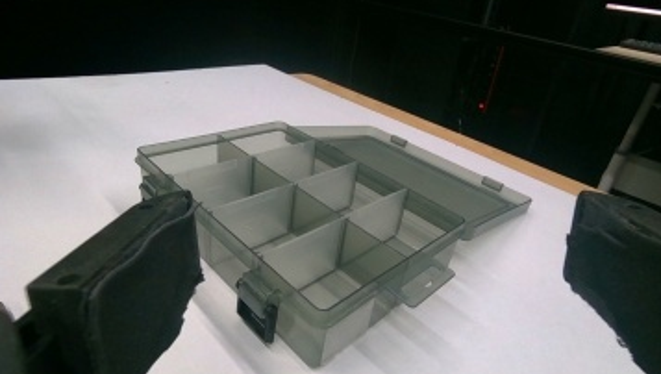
Tell me how far into the scene the surface at (236, 97) sits, measured from the camera. Round it. Say it as you would aloud. fifty-five centimetres
What's nearer the camera in this picture, the surface at (460, 50) or the surface at (349, 308)? the surface at (349, 308)
Need the closer of the surface at (421, 108) and the surface at (374, 226) to the camera. the surface at (374, 226)
The surface at (291, 80) — depth? Round it. Say it as you would aloud. sixty-seven centimetres
depth of the surface at (419, 217)
Round it. Say it as you would aloud. twenty-eight centimetres
what is distance between the surface at (236, 97) and the surface at (460, 50)
Round it. Say it as you would aloud. one hundred fourteen centimetres
How long would a straight line from the surface at (291, 80) to the surface at (421, 108) be? Round it. Say it as you would aloud. one hundred one centimetres
